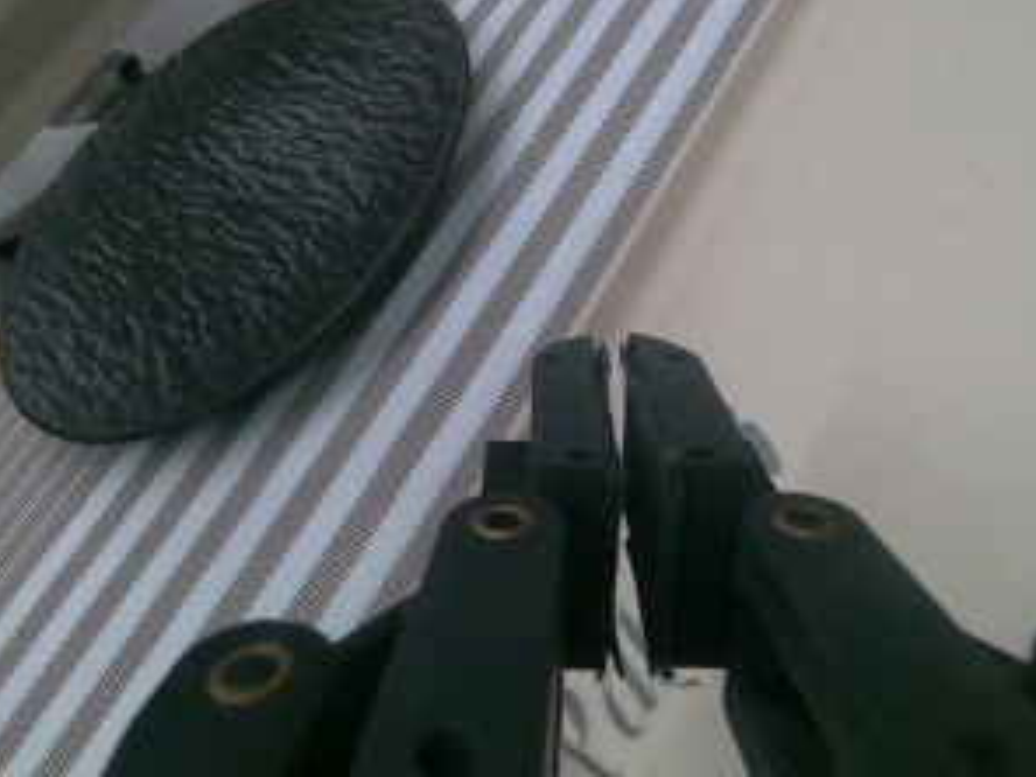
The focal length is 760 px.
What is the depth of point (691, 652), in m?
0.08
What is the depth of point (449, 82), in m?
0.25
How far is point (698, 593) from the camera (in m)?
0.07
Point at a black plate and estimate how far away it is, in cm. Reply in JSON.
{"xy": [229, 232], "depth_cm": 28.0}
